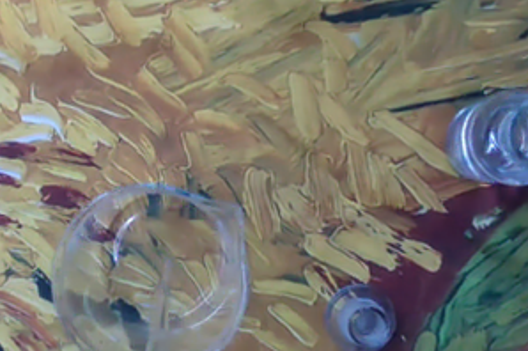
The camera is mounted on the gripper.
(1) how far is it the small vial at (x=514, y=142) to the smaller vial at (x=360, y=311)
Give it in centimetres.
Solution: roughly 12.2 centimetres
(2) open gripper how much for the smaller vial at (x=360, y=311) in centimetres?
Solution: roughly 3.7 centimetres
